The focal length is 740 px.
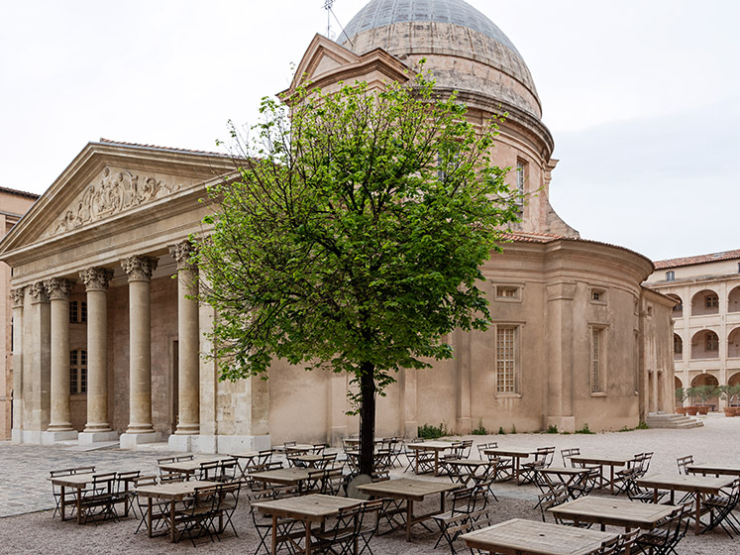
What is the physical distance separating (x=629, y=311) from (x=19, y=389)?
25.2m

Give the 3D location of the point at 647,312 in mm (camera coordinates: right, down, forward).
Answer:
(12728, 1614, 34414)

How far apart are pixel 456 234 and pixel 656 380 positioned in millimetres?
27148

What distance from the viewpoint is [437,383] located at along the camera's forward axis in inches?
1010

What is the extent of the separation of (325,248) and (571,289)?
56.3ft

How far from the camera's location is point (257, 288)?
40.2 ft

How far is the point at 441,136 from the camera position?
13320 mm

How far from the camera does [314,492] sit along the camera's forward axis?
13.0 meters

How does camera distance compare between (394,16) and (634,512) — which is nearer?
(634,512)

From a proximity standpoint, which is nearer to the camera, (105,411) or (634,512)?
(634,512)

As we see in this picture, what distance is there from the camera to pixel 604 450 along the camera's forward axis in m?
20.3

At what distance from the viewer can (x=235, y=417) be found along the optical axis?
20.4 m

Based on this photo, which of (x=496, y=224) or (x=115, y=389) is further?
(x=115, y=389)

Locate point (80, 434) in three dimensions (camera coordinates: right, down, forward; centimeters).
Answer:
(-1013, 550, 2583)

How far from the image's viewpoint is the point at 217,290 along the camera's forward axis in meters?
13.1

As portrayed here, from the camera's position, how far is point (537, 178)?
33.9 m

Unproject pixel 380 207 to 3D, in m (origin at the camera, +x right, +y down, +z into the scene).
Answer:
(0.18, -1.19, 12.63)

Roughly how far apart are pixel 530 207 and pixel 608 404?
378 inches

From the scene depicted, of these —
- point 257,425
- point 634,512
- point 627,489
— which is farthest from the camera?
point 257,425

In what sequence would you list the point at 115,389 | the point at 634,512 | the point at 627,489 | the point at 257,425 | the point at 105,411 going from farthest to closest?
the point at 115,389
the point at 105,411
the point at 257,425
the point at 627,489
the point at 634,512

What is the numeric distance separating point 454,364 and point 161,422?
11332 mm

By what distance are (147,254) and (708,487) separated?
18.4 meters

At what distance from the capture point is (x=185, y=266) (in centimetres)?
2119
